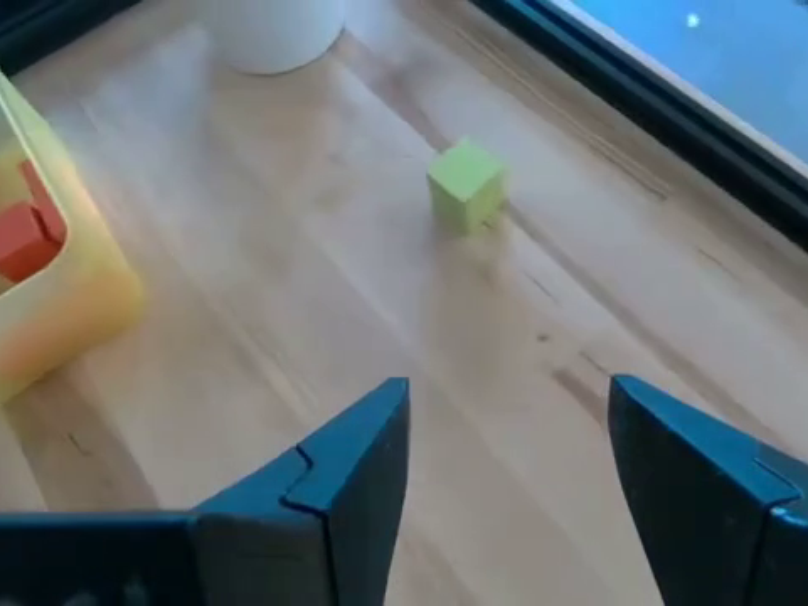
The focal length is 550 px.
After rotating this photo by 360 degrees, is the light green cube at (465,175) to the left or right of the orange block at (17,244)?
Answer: right
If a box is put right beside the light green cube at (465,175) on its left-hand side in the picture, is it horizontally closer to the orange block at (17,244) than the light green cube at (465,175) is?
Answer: yes
